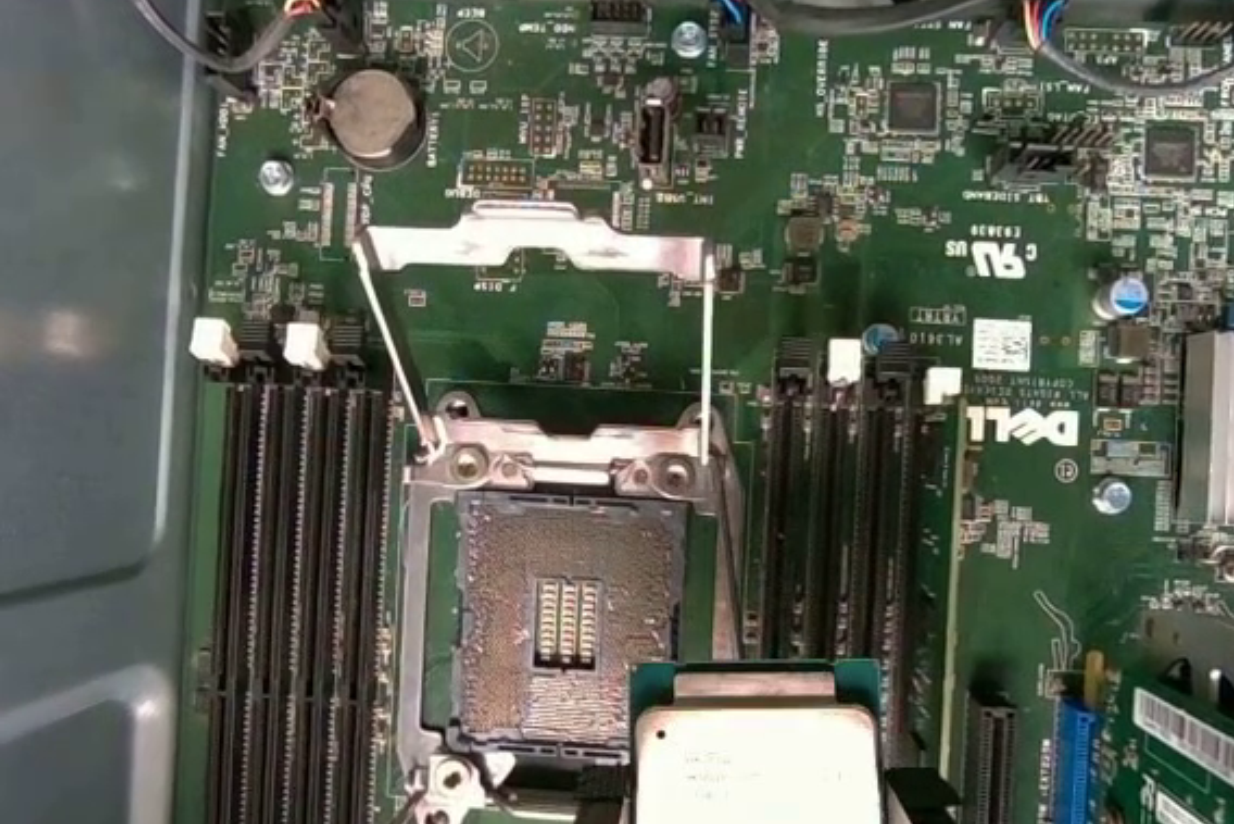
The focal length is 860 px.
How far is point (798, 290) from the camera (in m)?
0.195
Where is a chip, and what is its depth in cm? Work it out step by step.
Position in the image: (1169, 146)
Opposite edges: (1143, 152), (1198, 152)
Apparent size = 1198 - 1143 = 55 px
True size: about 1.2 cm
Distance = focal length * true size / apparent size = 860 * 1.2 / 55 = 18.8 cm
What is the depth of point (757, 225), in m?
0.196
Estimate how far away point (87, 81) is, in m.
0.165
